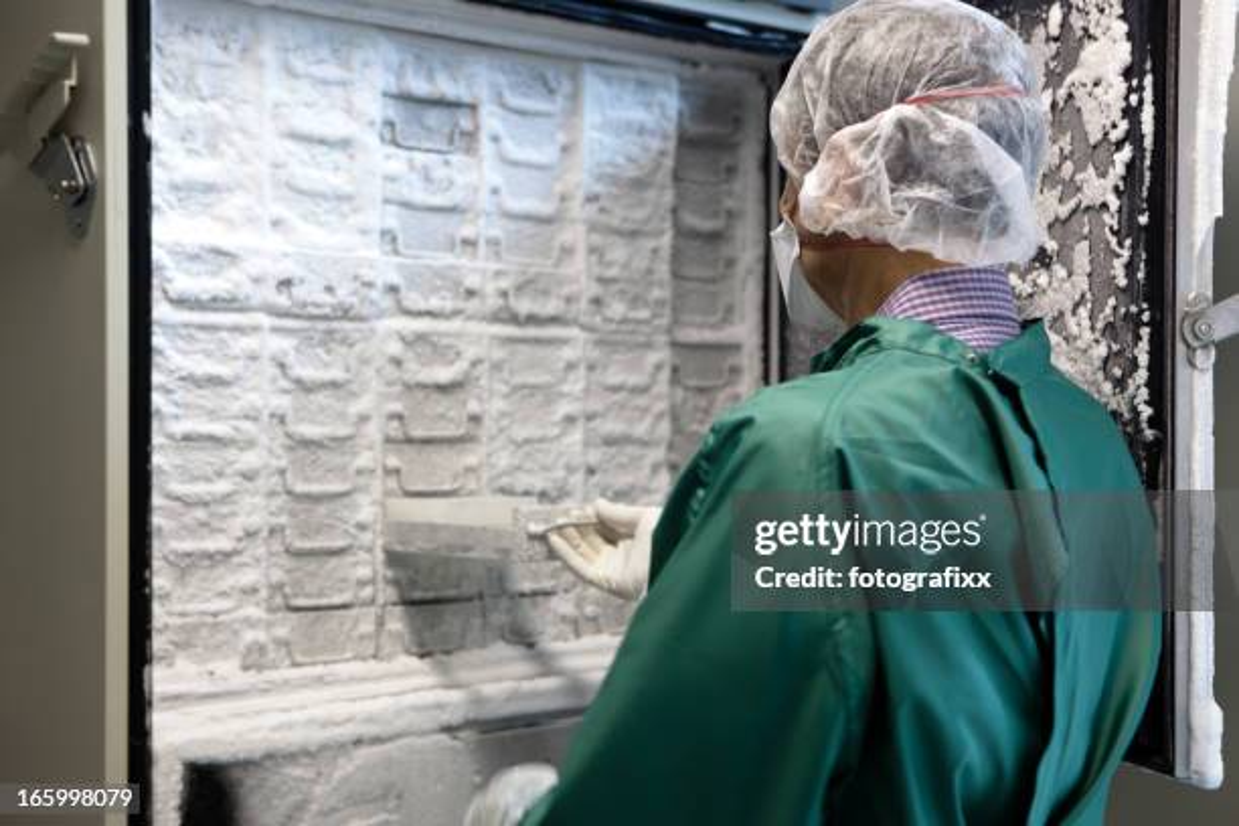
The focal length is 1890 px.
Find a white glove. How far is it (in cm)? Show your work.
Pixel: (608, 547)
Endpoints: (547, 531), (648, 557)
Span in pixels = √((648 − 547)² + (557 − 531)²) = 104 px
True span ≈ 10.8 cm
Distance from the camera = focal length × true span ÷ span in pixels = 1890 × 10.8 ÷ 104 = 196.3 cm
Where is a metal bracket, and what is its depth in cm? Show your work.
Pixel: (67, 177)
Endpoints: (55, 134), (84, 233)
Span in pixels = √((84 − 55)² + (233 − 134)²) = 103 px
True span ≈ 9.4 cm
Distance from the camera = focal length × true span ÷ span in pixels = 1890 × 9.4 ÷ 103 = 172.5 cm
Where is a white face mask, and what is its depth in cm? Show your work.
Pixel: (798, 284)
Endpoints: (776, 227), (820, 331)
Span in pixels = √((820 − 776)² + (331 − 227)²) = 113 px
True span ≈ 10.0 cm
Distance from the camera = focal length × true span ÷ span in pixels = 1890 × 10.0 ÷ 113 = 167.3 cm
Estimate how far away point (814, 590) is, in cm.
136.0
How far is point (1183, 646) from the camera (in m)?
1.61
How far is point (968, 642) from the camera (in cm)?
137.7
